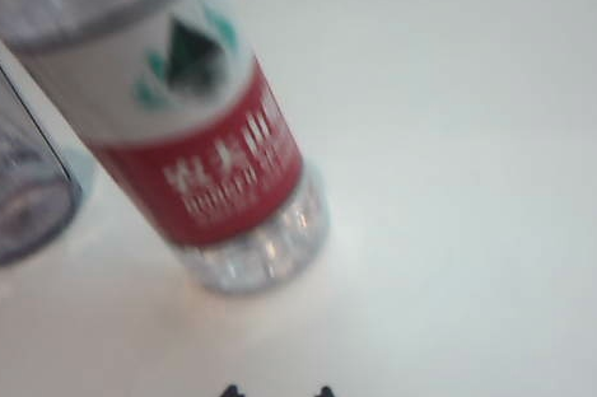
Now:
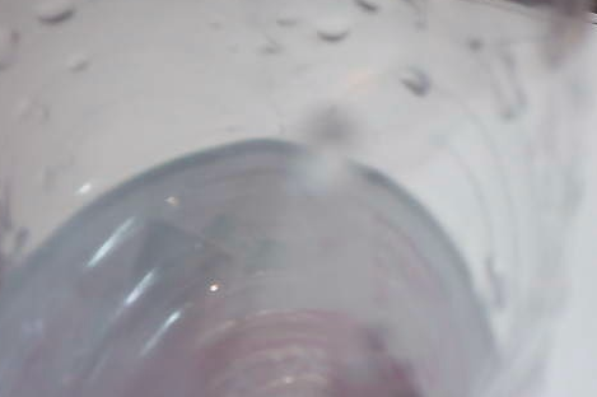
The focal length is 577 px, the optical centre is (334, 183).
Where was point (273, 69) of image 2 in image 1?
out of view
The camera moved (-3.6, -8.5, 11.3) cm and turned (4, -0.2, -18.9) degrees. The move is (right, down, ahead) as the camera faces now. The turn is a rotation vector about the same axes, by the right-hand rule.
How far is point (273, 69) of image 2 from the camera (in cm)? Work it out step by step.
In image 1: out of view, so can't triangulate
Depth by eye ~ 38.7 cm
